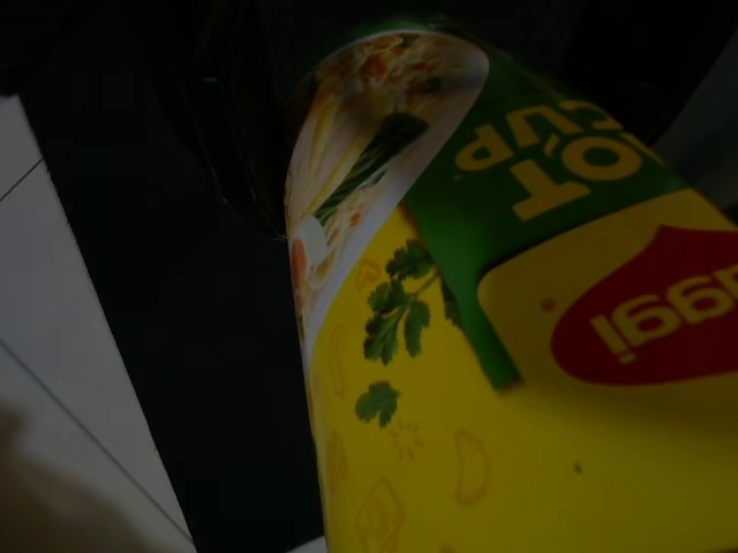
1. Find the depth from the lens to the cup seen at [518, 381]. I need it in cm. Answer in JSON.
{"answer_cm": 5.2}
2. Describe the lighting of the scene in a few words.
Very dim and dark
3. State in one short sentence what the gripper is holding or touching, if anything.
The dark gripper seems to be holding or touching a yellow and green Maggi Hot Cup container.
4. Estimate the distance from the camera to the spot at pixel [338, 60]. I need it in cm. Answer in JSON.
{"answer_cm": 8.5}
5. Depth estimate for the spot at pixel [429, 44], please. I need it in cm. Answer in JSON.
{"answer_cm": 7.8}
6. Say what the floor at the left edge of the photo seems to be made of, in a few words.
Pale tiles
